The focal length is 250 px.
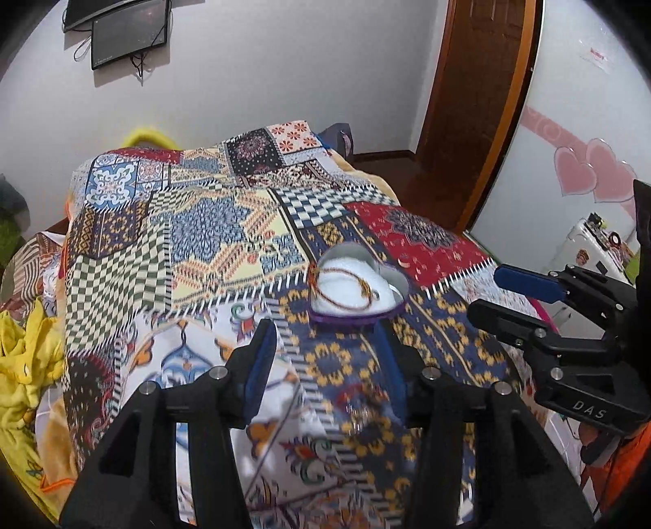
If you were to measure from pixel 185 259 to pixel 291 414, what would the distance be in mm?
225

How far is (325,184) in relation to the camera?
1.823 feet

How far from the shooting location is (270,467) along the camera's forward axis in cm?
12.6

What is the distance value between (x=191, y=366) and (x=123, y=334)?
10.7 cm

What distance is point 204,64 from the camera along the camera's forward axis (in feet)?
2.760

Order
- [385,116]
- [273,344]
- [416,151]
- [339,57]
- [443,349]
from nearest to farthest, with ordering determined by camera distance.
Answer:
[273,344] < [443,349] < [339,57] < [385,116] < [416,151]

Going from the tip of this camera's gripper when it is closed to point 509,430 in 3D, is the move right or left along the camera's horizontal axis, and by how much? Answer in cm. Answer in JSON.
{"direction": "right", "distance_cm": 5.2}

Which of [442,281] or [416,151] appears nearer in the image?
[442,281]

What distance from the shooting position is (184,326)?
0.734ft

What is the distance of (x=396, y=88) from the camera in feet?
4.935

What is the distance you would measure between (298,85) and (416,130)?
119.5 centimetres

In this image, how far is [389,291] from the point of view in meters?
0.248

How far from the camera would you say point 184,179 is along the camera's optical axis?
0.472 metres

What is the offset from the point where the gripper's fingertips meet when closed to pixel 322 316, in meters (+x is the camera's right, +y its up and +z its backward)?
(-0.003, -0.012, -0.086)

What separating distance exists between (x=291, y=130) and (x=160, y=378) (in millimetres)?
738

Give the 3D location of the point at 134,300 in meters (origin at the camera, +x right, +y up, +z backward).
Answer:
(-0.216, -0.042, -0.219)

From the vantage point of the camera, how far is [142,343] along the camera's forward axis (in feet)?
0.588

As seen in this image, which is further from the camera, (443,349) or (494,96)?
(494,96)

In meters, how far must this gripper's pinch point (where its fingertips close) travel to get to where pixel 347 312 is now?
0.090

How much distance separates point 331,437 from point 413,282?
0.190m

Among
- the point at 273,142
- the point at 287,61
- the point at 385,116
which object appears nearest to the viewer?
the point at 273,142

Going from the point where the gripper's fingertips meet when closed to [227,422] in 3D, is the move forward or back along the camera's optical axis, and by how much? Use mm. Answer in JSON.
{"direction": "back", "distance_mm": 69}

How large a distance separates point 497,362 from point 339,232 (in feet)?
0.828

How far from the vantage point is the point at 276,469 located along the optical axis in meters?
0.125

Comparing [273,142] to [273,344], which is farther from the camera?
[273,142]

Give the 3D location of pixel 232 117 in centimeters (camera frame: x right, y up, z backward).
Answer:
(-52.1, 80.2, -114.5)

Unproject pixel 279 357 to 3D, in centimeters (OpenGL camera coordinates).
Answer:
(-4.3, -8.7, -21.6)
